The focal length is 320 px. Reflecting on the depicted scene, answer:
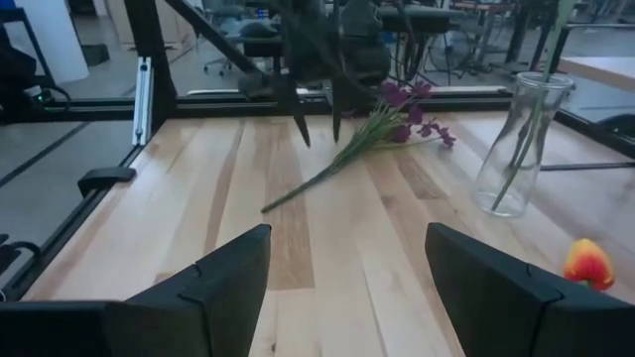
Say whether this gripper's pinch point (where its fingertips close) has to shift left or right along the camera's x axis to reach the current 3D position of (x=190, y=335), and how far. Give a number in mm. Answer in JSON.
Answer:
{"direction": "left", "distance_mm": 32}

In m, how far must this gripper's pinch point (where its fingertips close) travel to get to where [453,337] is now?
0.17

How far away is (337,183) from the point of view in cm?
40.1

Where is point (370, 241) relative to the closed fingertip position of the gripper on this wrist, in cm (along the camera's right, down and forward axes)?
(4.0, 4.1, 20.4)

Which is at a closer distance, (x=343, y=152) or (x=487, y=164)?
(x=487, y=164)

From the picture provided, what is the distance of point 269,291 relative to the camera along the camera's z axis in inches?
10.24

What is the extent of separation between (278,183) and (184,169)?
133mm

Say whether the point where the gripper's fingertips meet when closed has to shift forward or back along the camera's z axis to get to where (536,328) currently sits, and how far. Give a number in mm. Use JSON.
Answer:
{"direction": "back", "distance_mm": 49}

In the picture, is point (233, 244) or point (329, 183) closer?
point (233, 244)

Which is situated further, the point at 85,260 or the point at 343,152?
the point at 343,152

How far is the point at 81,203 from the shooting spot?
0.36 m

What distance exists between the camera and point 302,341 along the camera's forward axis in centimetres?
22.3

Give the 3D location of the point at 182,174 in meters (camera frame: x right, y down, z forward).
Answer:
(-0.177, -0.008, 0.417)

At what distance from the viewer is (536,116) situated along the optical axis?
0.30 metres

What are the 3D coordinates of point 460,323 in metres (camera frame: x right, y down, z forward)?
(0.038, 0.039, 0.086)

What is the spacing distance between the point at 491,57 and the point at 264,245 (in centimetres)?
527.9

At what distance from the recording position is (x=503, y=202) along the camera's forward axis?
1.143 feet

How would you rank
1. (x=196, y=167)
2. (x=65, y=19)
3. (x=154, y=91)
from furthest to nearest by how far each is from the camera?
(x=65, y=19) → (x=154, y=91) → (x=196, y=167)

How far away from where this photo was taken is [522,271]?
0.232 feet

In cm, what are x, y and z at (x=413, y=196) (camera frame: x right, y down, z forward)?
(11.2, 2.0, 38.0)

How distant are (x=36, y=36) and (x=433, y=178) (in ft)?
13.24

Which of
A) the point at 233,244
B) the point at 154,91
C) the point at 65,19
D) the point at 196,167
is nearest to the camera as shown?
the point at 233,244

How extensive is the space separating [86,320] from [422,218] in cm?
33.9

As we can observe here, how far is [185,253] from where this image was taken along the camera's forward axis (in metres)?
0.29

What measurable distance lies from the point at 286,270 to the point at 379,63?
0.25 meters

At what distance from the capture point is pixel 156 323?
0.147 feet

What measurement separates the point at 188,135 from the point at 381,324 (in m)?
0.42
